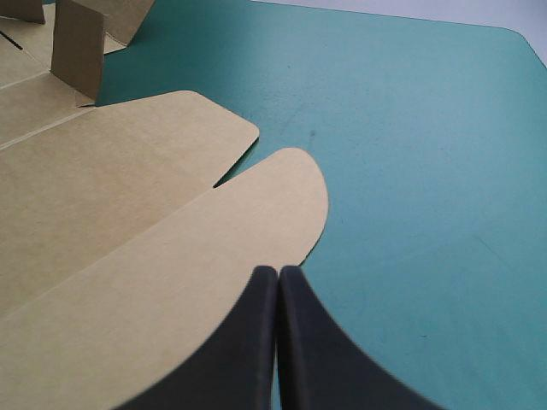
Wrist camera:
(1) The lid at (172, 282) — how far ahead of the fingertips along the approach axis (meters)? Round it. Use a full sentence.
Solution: Along the gripper's pointing direction, the lid at (172, 282) lies ahead of the fingertips by 0.12 meters.
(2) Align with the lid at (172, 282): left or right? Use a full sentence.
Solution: Compared with the jaws, the lid at (172, 282) is off to the left.
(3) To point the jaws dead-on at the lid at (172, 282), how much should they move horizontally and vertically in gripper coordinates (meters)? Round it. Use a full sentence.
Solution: The sideways and vertical offset from the gripper's axis to the lid at (172, 282) is 0.06 meters left and 0.07 meters down.
